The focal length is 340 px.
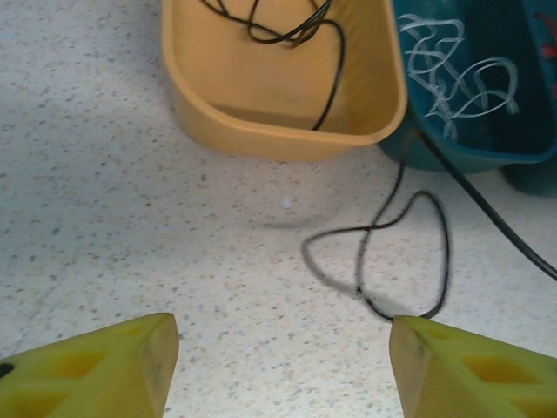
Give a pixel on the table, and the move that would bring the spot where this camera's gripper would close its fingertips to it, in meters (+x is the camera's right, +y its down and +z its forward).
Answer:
(104,174), offset (-0.112, -0.056, 0.122)

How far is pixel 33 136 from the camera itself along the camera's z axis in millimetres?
206

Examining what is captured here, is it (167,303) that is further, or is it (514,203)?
(514,203)

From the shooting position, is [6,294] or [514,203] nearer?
[6,294]

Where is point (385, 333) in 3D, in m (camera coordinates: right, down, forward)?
(0.082, 0.095, 0.257)

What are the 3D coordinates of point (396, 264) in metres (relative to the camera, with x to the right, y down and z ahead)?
(0.097, 0.046, 0.277)

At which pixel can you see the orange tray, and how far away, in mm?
[261, 131], 189 mm

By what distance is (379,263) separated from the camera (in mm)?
271

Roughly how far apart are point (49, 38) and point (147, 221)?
14.1 centimetres

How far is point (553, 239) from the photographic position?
1.169ft

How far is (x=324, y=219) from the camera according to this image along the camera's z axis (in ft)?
0.865

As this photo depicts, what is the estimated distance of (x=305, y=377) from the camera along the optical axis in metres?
0.227

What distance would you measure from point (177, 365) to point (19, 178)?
0.145 metres

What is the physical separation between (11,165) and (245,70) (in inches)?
6.79

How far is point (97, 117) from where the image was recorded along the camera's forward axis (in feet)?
0.731

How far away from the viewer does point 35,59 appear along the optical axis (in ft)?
0.717

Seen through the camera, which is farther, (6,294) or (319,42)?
(319,42)

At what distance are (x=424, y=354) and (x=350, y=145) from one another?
0.159 metres

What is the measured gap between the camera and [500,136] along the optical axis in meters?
0.331
